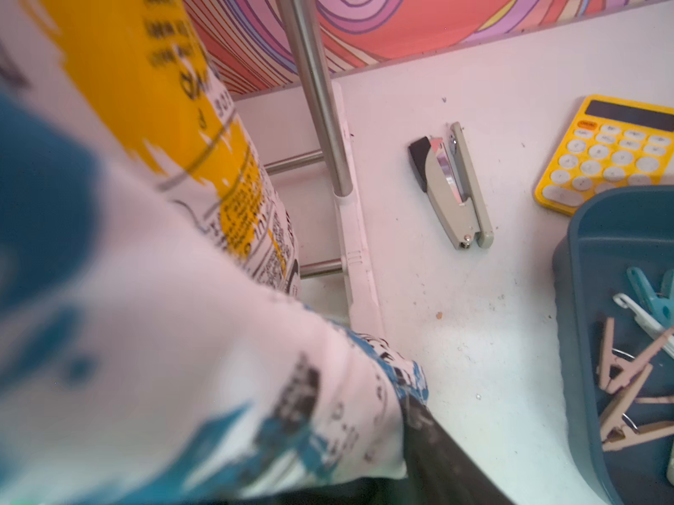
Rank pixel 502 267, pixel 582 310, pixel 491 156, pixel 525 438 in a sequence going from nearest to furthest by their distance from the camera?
1. pixel 582 310
2. pixel 525 438
3. pixel 502 267
4. pixel 491 156

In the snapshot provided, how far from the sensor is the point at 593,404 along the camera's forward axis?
0.740 feet

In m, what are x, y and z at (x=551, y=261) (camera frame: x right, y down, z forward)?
(0.219, 0.008, 0.326)

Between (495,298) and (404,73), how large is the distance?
34.8 cm

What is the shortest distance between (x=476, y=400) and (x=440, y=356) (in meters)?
0.045

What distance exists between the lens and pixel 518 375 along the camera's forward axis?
29.3 centimetres

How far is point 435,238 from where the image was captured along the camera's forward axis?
35.7 centimetres

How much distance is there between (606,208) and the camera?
11.34 inches

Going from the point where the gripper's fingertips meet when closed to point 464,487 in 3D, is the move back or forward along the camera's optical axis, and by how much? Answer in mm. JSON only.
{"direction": "back", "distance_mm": 29}

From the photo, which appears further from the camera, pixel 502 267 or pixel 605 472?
pixel 502 267

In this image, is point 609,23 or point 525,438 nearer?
point 525,438

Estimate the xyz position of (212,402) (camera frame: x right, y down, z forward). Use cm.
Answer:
(-2.7, 3.0, 5.8)

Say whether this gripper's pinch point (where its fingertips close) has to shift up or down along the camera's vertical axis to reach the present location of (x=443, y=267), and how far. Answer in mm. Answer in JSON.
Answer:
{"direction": "up", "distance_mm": 35}

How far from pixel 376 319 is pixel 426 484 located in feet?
0.720

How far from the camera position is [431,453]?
0.077 meters

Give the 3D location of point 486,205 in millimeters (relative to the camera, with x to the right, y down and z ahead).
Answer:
(173, -51, 361)

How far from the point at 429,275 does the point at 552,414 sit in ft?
0.501

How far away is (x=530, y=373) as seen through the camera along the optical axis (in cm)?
29.3

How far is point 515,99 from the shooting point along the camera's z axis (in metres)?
0.409

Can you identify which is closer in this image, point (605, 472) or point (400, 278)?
point (605, 472)

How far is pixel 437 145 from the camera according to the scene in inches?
14.64

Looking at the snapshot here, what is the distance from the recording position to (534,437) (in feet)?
0.901

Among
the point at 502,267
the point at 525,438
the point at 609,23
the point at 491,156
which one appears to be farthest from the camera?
the point at 609,23

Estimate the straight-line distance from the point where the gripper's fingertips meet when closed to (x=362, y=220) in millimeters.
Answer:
269

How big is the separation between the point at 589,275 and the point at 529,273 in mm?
47

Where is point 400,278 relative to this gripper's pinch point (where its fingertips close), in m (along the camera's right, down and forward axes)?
(0.084, -0.022, 0.252)

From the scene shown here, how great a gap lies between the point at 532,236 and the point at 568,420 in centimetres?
16.5
